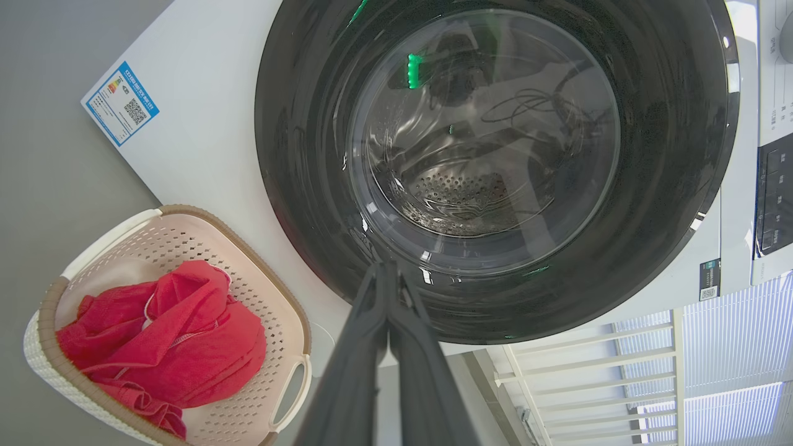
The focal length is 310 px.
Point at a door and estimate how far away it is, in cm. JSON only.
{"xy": [297, 154], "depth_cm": 32.7}
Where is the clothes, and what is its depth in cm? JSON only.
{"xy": [174, 347], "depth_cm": 32.6}
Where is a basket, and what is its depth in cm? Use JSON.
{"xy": [245, 251], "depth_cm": 41.2}
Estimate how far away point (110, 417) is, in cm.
23.6
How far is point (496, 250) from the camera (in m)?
0.399
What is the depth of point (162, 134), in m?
0.378
